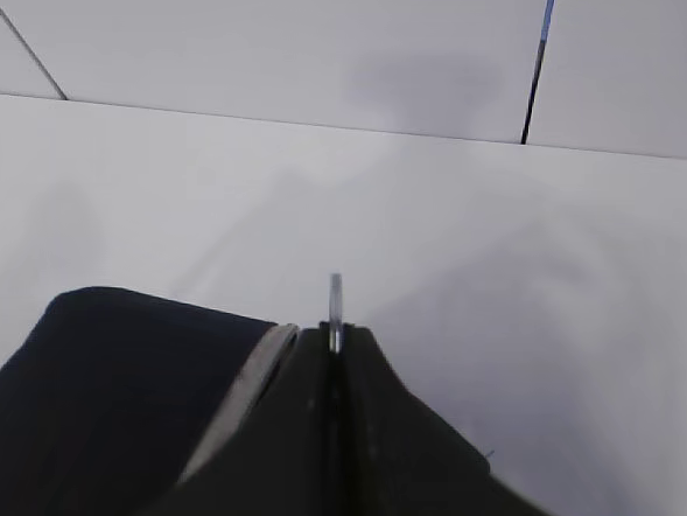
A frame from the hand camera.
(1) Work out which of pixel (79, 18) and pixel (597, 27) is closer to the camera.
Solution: pixel (597, 27)
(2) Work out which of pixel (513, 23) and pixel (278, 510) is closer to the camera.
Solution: pixel (278, 510)
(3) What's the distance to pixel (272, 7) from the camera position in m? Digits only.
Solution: 0.369
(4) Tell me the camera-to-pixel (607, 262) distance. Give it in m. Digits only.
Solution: 0.358
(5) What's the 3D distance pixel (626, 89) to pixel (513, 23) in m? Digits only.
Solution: 0.084
